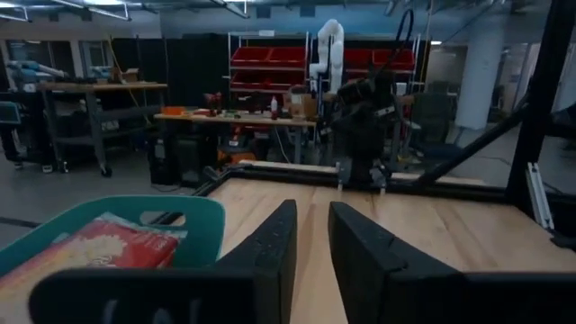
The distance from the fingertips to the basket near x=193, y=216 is 321 mm.
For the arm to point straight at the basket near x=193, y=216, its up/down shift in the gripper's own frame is 145 mm down.
